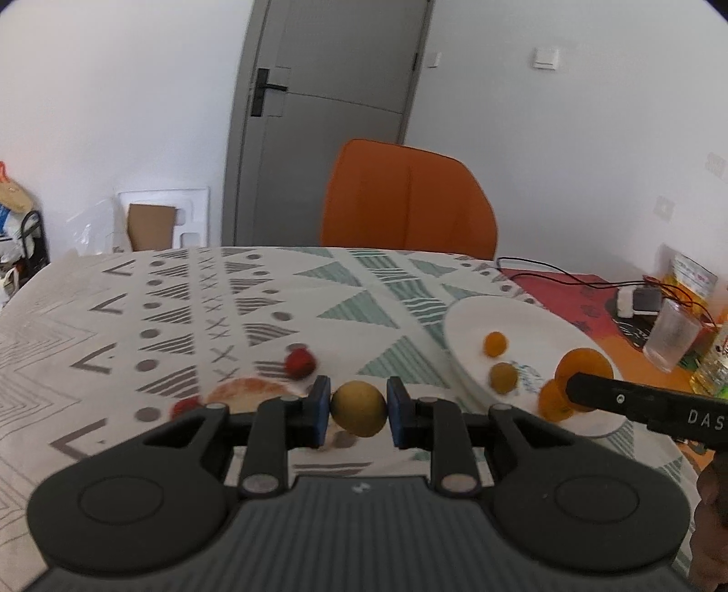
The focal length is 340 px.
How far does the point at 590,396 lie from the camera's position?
0.148 metres

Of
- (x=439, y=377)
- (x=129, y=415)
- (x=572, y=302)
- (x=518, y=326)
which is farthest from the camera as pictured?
(x=572, y=302)

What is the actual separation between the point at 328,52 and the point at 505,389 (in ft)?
5.248

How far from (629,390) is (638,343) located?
1.552 feet

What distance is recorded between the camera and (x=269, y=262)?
406mm

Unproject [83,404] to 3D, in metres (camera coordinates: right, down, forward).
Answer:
(-0.193, 0.069, 0.168)

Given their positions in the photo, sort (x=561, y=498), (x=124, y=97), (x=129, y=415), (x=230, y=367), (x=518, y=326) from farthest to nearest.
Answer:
(x=124, y=97)
(x=518, y=326)
(x=230, y=367)
(x=129, y=415)
(x=561, y=498)

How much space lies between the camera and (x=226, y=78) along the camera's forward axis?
115.1cm

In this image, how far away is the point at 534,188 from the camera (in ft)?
3.120

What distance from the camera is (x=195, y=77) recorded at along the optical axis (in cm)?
109.2

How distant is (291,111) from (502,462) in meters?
1.609

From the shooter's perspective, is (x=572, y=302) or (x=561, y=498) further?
(x=572, y=302)

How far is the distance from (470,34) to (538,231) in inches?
37.07

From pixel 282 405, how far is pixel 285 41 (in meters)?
1.625

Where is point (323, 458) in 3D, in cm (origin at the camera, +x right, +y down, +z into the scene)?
(-2.4, 9.5, 19.3)

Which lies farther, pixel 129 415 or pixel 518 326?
pixel 518 326

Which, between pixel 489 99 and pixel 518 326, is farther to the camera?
pixel 489 99

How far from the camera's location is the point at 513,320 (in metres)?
0.350

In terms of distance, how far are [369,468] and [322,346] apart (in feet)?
0.392

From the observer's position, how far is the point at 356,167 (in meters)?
0.670

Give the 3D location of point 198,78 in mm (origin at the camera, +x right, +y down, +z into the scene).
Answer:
(-707, -980, 1102)

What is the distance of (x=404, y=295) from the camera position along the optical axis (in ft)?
1.288

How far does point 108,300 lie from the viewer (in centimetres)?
27.3
